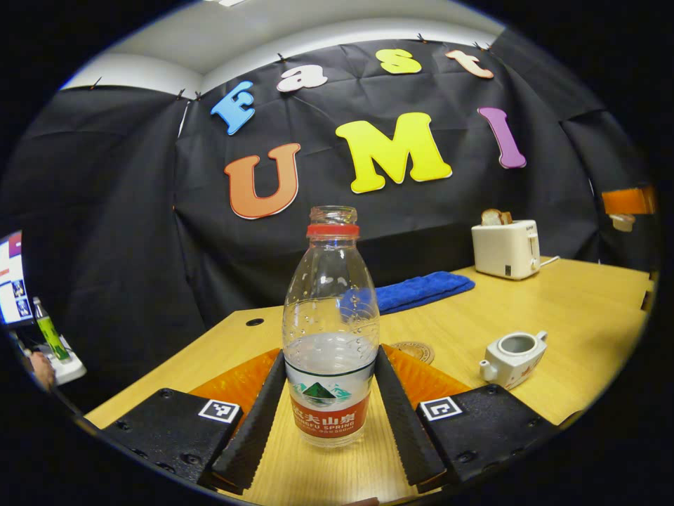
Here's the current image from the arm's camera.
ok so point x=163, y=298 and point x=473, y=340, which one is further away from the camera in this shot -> point x=163, y=298
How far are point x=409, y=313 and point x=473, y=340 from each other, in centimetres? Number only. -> 17.2
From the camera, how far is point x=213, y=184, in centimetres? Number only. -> 71.0
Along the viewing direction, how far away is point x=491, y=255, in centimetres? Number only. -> 51.0
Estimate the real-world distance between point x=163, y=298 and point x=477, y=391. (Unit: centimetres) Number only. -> 82.6
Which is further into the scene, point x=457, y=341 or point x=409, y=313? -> point x=409, y=313
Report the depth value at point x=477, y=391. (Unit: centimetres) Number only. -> 6.1
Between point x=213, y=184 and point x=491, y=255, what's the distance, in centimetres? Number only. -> 94.9
